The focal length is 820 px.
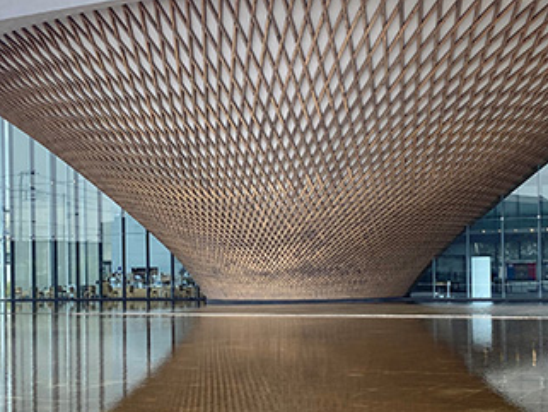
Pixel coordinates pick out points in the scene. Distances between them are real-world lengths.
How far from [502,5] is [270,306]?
14.8 metres

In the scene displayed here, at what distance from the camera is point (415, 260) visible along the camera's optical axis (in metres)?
31.8

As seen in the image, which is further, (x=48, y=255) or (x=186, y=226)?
(x=48, y=255)

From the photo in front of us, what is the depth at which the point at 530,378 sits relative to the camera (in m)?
8.77

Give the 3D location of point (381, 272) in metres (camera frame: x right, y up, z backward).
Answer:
(4.12, -2.56, -31.28)

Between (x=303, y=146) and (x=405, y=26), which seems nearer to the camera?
(x=405, y=26)

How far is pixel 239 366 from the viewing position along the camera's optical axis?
33.8 feet

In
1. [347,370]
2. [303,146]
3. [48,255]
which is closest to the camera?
[347,370]

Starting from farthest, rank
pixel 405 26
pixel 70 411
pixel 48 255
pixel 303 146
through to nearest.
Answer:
pixel 48 255 → pixel 303 146 → pixel 405 26 → pixel 70 411

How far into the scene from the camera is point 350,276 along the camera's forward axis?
30835mm

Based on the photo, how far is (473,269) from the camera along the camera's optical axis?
33695 millimetres

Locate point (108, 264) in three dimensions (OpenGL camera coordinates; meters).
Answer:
(-8.18, -2.89, -40.54)

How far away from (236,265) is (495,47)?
46.4ft

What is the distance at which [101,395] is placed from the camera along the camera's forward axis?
788 cm

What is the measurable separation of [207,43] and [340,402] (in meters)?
13.6

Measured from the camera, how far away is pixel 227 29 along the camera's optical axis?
1912 cm

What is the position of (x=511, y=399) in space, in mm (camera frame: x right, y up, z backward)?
(2157, -1752, -7314)

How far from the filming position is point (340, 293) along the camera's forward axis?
31.6 meters

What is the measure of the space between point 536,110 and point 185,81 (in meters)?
9.71

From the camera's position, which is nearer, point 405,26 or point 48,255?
point 405,26

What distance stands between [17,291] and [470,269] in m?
21.7

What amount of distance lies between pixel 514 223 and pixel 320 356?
23407mm

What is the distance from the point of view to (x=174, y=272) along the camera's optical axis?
131 ft
